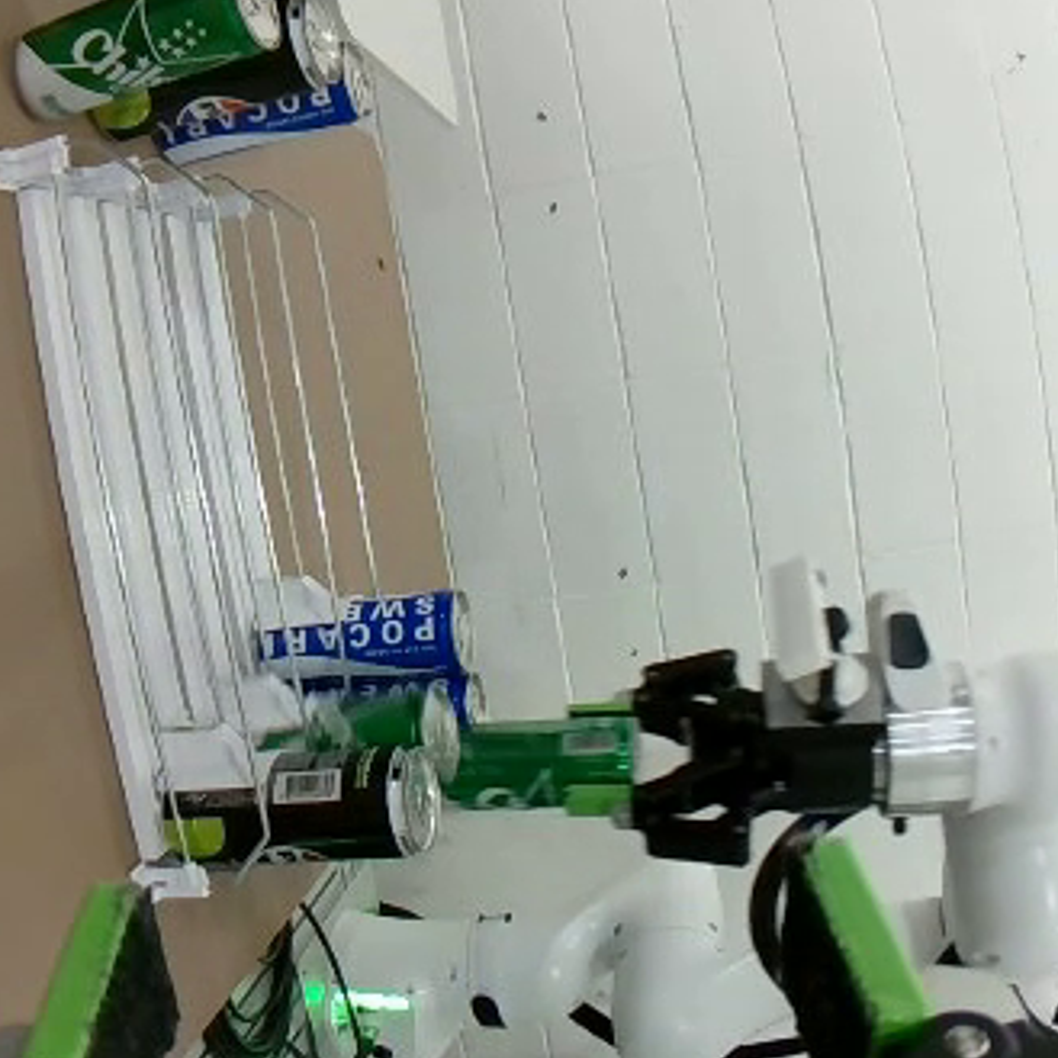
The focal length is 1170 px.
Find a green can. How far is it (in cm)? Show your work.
Pixel: (570, 766)
Opposite edges: (461, 765), (631, 765)
Apparent size = 631 − 461 = 170 px
Real size ≈ 9.7 cm
Distance = focal length × real size / apparent size = 1170 × 9.7 / 170 = 66.8 cm
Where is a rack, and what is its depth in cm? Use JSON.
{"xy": [200, 416], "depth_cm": 69.0}
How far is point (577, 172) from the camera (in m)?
2.03
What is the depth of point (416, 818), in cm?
55.7
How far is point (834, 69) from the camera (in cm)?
192.6
